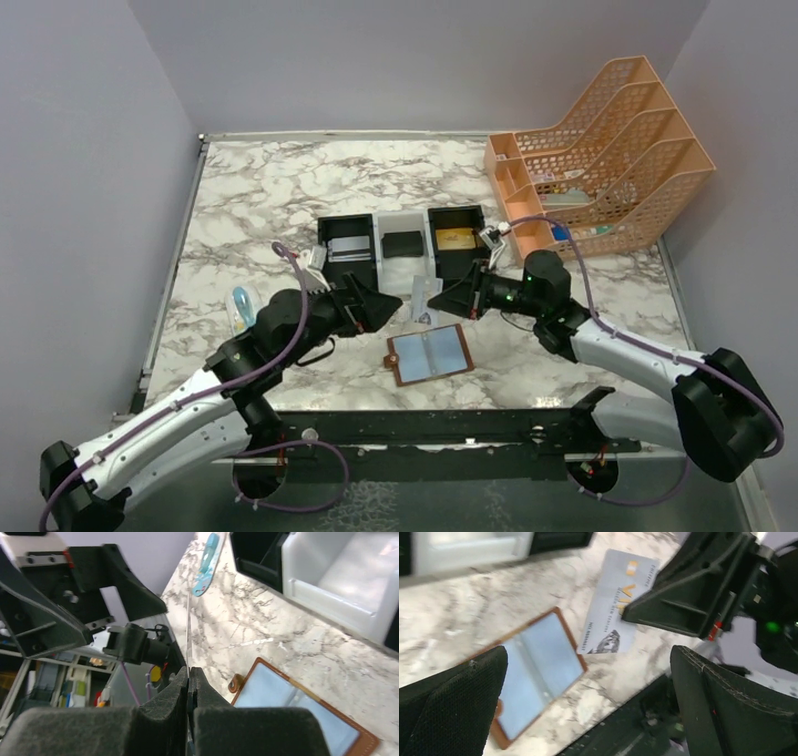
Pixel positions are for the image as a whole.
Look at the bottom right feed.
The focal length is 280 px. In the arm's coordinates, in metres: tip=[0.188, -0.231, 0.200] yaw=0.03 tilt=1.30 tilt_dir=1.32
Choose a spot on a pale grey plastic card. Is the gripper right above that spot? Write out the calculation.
Pale grey plastic card: pixel (616, 609)
Spot straight below the gripper: (452, 676)
Offset right in the image ~ 0.059 m
Offset up in the image ~ 0.044 m
Image right, in the arm's axes = (cos(yaw), sin(yaw)) = (cos(0.03), sin(0.03)) = (1.000, 0.030)
Image up, in the arm's axes = (-sin(yaw), cos(yaw)) = (-0.030, 1.000)
Move = offset right * image right + offset up * image up = 0.059 * (1.000, 0.030) + 0.044 * (-0.030, 1.000) = (0.058, 0.046) m
Goal = tip + move = (0.188, -0.231) + (0.058, 0.046) = (0.246, -0.185) m
Length of the move = sqrt(0.058**2 + 0.046**2) = 0.074 m
Lined up (within 0.02 m)? 0.074 >= 0.02, so no
